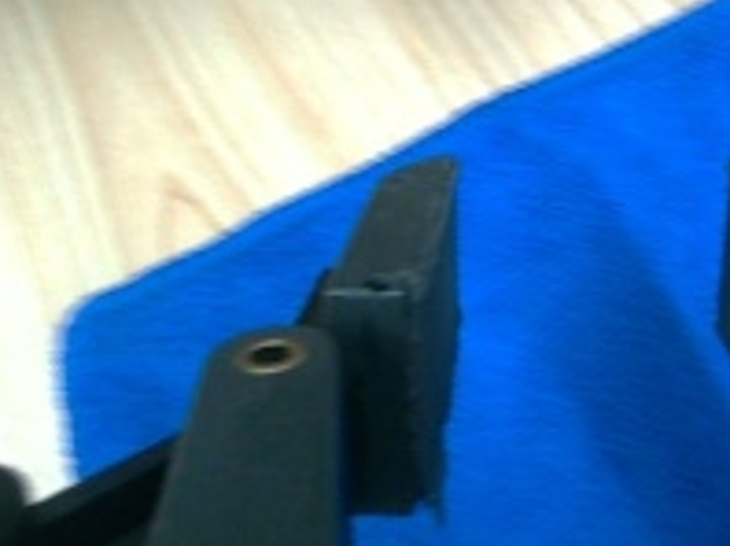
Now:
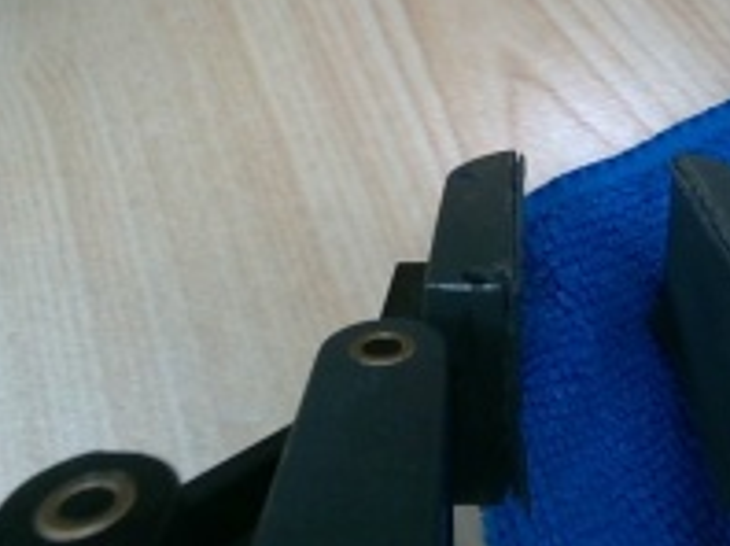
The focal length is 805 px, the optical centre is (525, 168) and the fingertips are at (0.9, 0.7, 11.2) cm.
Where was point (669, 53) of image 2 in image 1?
[297, 166]
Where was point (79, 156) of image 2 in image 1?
out of view
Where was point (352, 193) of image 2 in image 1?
[27, 307]
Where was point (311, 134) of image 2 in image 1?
out of view
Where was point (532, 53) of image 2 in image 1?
[187, 173]
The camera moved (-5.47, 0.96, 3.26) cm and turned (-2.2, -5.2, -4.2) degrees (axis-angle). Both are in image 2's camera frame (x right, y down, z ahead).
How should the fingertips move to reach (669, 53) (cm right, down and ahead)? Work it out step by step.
Match in image 1: (297, 166)
Lens distortion: small
With the camera's turn undone = (297, 166) rotated by (2.2, 5.2, 4.2) degrees = (376, 122)
Disparity in x = 376 - 669 = -293 px
Pixels from centre = 376 - 525 = -149 px
Depth = (focal length * move right - pixels from centre * move ahead) / disparity = (805 * (-5.47) - (-149) * 3.26) / (-293) = (-4403.35 - (-485.74)) / (-293) = -3917.61 / (-293) = 13.4 cm
Right of the camera = (x - centre x) * depth / focal length = (669 - 525) * 13.4 / 805 = 2.4 cm
Down from the camera = (y - centre y) * depth / focal length = (53 - 168) * 13.4 / 805 = -1.9 cm
From the fingertips = (right, down, depth) - fingertips = (2.4, -1.9, 13.4) - (0.9, 0.7, 11.2) = (1.5, -2.6, 2.2) cm
Between the fingers? no
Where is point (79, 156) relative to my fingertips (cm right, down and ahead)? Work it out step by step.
Match in image 1: out of view, so can't triangulate
Depth: about 13.6 cm
Right of the camera = (x - centre x) * depth / focal length = (79 - 525) * 13.6 / 805 = -7.5 cm
Down from the camera = (y - centre y) * depth / focal length = (156 - 168) * 13.6 / 805 = -0.2 cm
From the fingertips = (right, down, depth) - fingertips = (-7.5, -0.2, 13.6) - (0.9, 0.7, 11.2) = (-8.4, -0.9, 2.4) cm
Between the fingers? no
